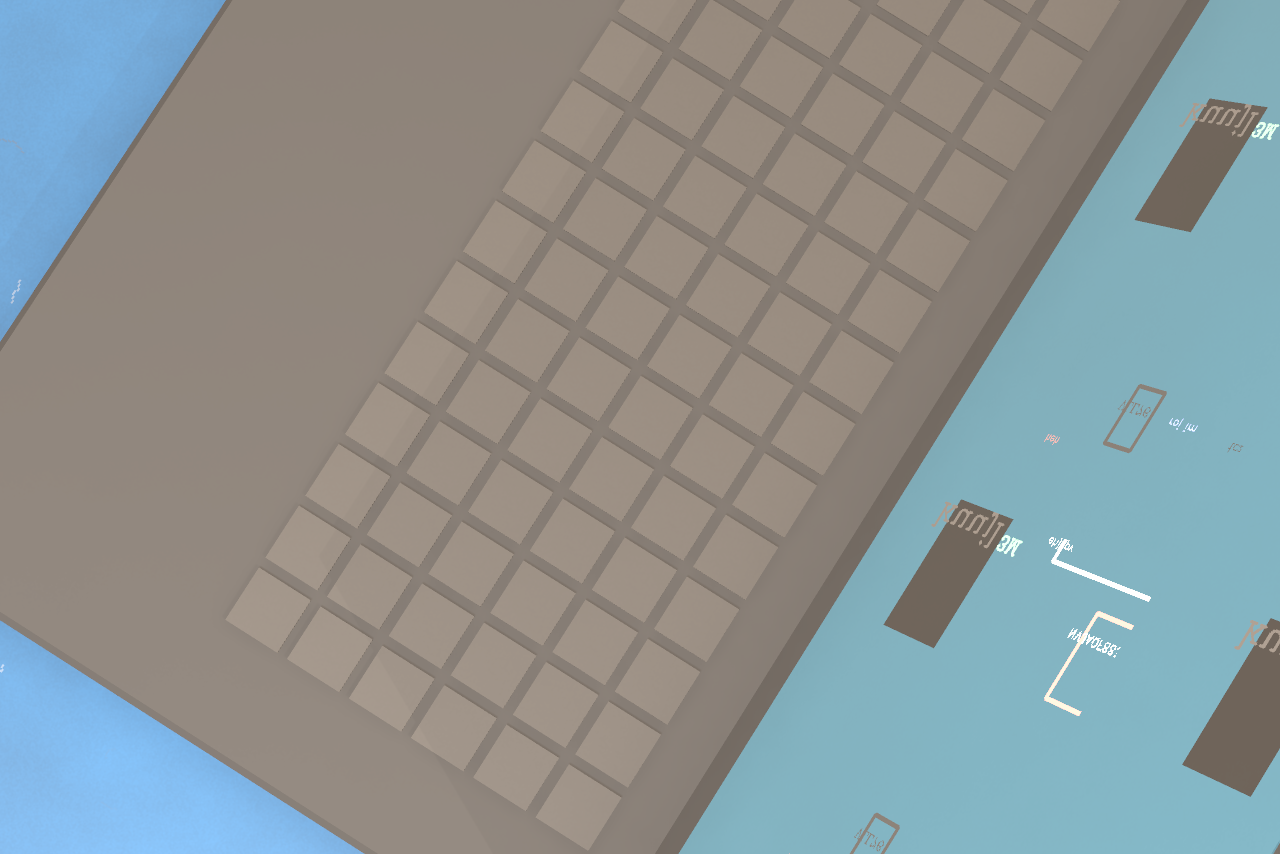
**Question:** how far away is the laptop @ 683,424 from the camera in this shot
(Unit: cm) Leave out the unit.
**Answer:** 77.9

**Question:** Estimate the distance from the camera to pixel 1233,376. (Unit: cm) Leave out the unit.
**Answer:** 69.5

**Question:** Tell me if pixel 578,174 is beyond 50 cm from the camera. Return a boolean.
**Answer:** True

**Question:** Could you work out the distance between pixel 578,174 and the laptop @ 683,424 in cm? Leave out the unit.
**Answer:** 7.2

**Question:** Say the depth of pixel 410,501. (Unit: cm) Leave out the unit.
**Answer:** 77.5

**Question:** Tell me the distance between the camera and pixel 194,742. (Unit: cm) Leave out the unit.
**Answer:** 77.1

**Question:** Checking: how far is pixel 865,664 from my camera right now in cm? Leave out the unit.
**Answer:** 74.1

